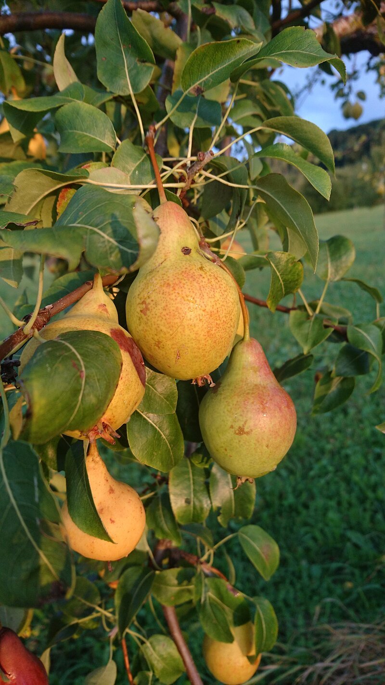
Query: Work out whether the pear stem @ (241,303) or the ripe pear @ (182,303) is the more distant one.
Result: the pear stem
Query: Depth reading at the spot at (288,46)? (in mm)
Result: 375 millimetres
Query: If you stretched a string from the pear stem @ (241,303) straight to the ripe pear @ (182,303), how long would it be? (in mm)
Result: 80 millimetres
